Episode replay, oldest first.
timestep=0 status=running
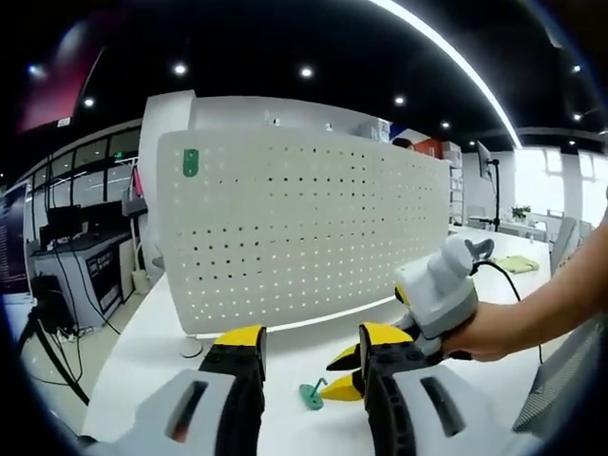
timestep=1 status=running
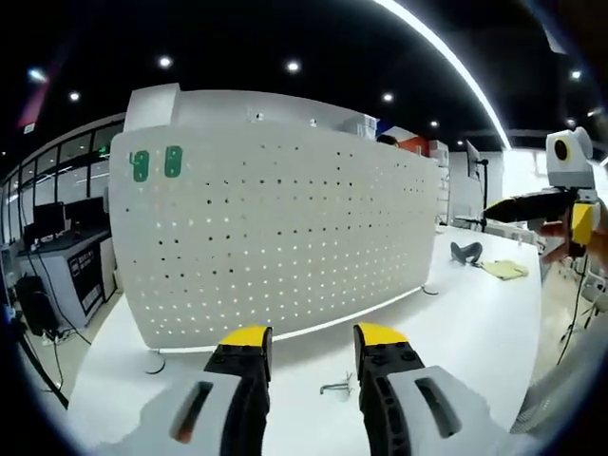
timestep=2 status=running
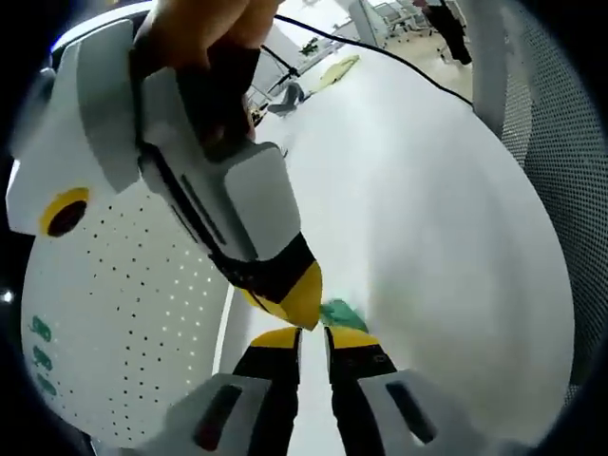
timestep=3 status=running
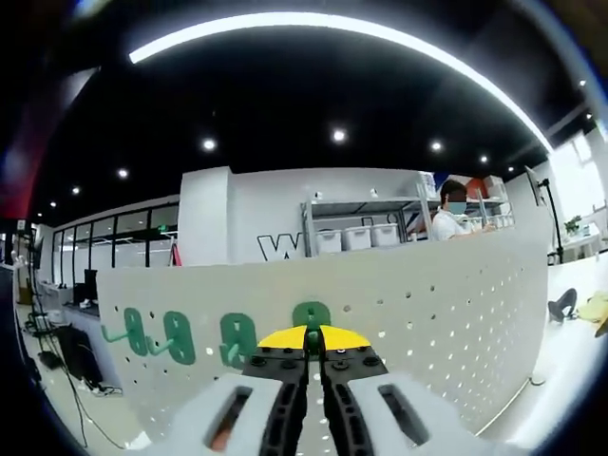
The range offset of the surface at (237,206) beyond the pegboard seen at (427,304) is 250.8 centimetres.
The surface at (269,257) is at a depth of 255.7 centimetres.
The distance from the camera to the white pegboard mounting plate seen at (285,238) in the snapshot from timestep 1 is 30.9 centimetres.
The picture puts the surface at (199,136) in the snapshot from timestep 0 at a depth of 25.7 centimetres.
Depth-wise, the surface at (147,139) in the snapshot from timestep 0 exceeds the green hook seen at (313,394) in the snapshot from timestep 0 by 150.2 centimetres.
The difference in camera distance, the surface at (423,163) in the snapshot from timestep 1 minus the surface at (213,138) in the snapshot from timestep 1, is 19.3 centimetres.
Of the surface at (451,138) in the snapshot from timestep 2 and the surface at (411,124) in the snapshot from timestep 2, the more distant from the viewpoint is the surface at (411,124) in the snapshot from timestep 2.
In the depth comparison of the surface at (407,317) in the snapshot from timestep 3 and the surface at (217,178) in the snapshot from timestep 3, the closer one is the surface at (407,317) in the snapshot from timestep 3.
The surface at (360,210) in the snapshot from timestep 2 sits 20.9 centimetres from the camera.
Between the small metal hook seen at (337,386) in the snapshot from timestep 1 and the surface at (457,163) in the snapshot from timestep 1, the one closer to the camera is the small metal hook seen at (337,386) in the snapshot from timestep 1.
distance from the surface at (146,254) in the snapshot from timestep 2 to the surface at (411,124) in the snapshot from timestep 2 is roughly 41.4 centimetres
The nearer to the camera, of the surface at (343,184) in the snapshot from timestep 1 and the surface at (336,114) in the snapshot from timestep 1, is the surface at (343,184) in the snapshot from timestep 1.
